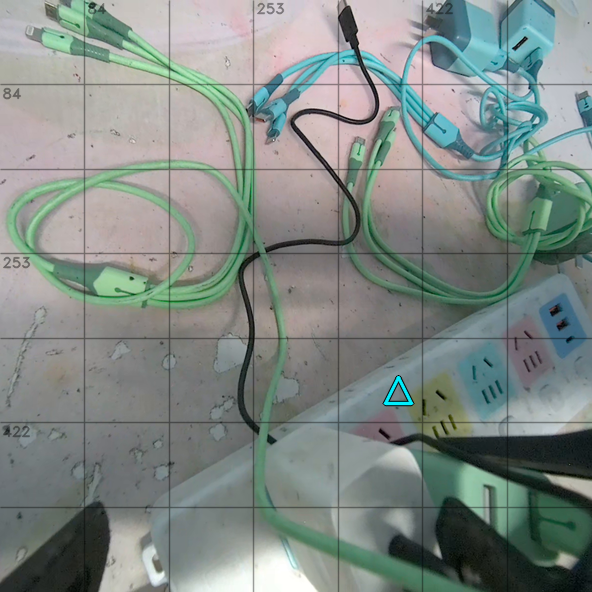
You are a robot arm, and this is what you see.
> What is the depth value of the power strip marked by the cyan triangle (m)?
about 0.166 meters
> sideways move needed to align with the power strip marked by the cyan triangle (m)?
right by 0.067 meters
